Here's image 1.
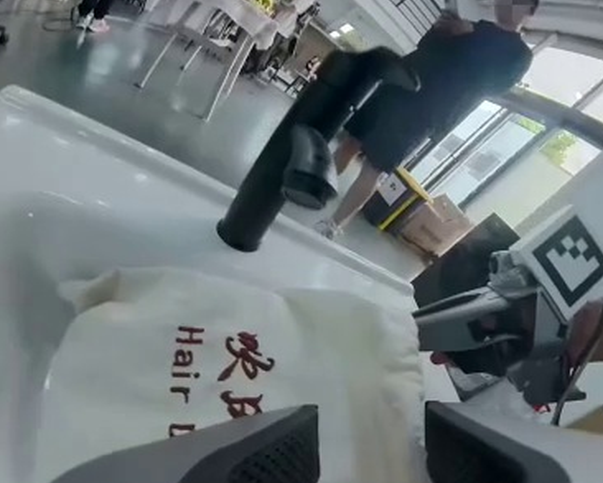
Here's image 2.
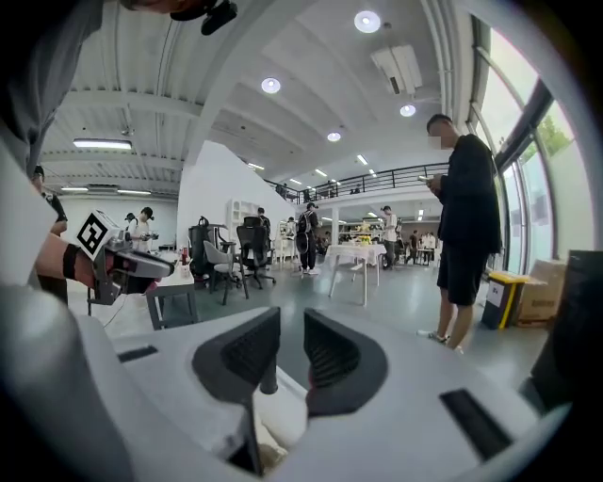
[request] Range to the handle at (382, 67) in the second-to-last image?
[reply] About 138 mm
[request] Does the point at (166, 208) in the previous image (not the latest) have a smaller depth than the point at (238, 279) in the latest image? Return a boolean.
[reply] True
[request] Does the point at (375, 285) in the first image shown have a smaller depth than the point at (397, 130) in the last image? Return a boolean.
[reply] True
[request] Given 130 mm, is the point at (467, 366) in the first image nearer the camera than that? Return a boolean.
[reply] False
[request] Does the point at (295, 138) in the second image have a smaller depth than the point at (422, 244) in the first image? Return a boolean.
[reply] False
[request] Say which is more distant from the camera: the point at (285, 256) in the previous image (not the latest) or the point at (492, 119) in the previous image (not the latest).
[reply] The point at (492, 119) in the previous image (not the latest)
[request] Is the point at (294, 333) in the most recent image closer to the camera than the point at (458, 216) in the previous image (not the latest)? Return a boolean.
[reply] True
